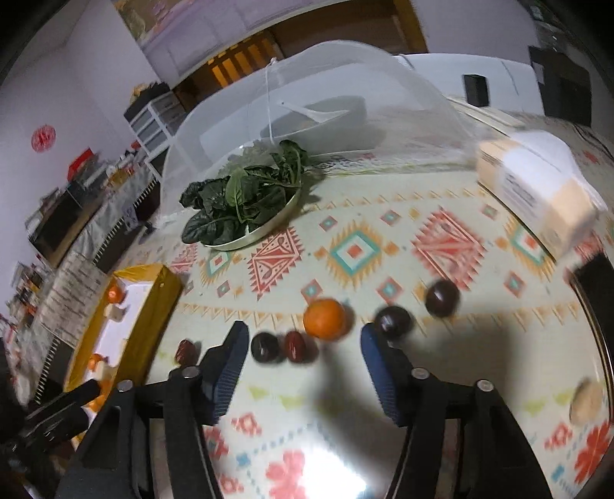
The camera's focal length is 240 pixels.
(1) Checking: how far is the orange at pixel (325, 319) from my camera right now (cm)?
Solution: 15.8 centimetres
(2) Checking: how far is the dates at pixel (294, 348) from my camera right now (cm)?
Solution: 16.7 centimetres
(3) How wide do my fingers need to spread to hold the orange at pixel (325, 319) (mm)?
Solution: 31 millimetres
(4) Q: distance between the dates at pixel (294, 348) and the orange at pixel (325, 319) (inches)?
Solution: 1.3 inches
